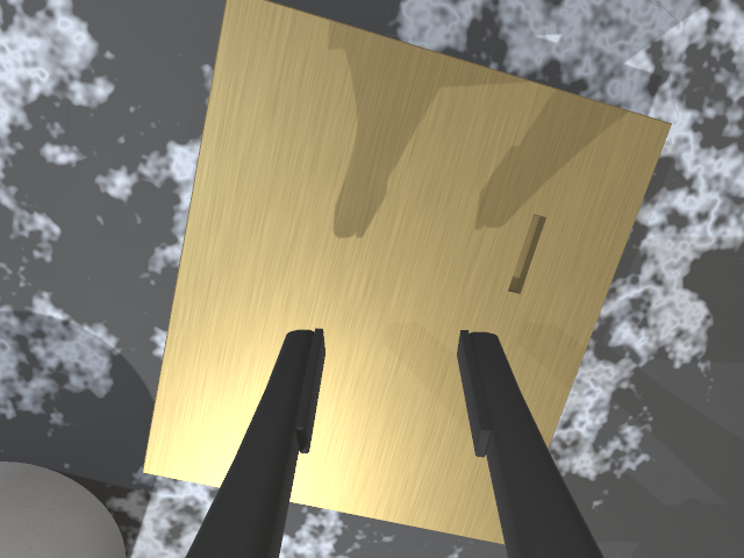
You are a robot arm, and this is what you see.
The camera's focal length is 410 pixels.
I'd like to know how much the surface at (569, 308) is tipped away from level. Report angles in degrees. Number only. 0
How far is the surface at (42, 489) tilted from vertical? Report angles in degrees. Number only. 4
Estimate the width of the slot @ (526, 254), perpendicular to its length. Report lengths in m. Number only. 0.004
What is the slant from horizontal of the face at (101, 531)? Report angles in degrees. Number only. 86
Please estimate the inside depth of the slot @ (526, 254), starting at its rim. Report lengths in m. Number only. 0.004
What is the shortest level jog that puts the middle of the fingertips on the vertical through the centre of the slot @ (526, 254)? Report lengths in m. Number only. 0.046
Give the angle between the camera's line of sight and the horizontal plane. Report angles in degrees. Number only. 78
